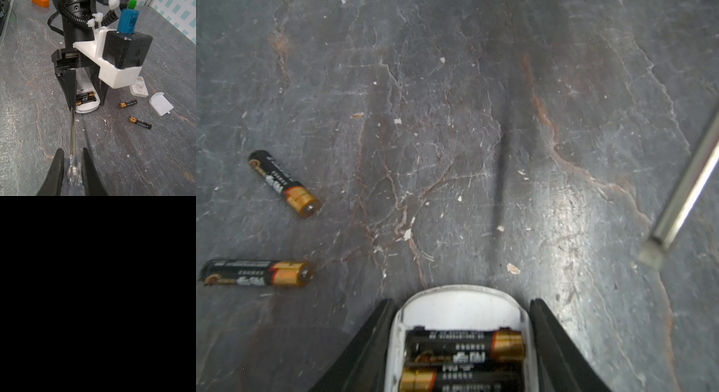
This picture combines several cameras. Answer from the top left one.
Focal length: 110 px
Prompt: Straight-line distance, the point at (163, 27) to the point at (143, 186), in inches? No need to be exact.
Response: 24

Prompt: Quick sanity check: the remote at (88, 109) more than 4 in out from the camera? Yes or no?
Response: Yes

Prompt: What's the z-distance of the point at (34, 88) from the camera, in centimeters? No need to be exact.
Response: 20

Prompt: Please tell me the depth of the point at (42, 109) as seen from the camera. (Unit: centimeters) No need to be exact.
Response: 19

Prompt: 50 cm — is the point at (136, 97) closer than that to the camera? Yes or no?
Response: Yes

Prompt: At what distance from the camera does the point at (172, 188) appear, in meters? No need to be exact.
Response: 0.21

